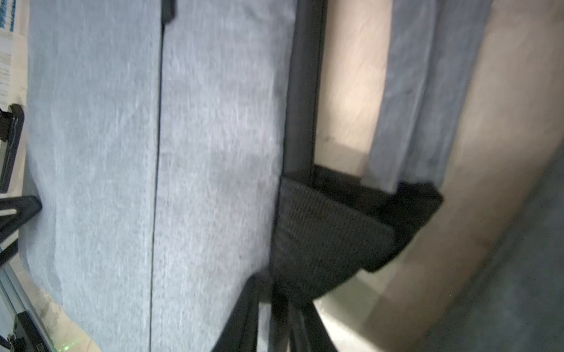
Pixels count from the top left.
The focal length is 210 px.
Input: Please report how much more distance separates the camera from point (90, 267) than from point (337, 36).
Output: Something like 42 mm.
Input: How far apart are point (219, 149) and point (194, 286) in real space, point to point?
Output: 67 mm
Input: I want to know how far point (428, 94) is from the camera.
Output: About 80 mm from the camera.
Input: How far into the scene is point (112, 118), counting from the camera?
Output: The depth is 111 mm.
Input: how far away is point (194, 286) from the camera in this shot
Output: 103 mm from the camera.
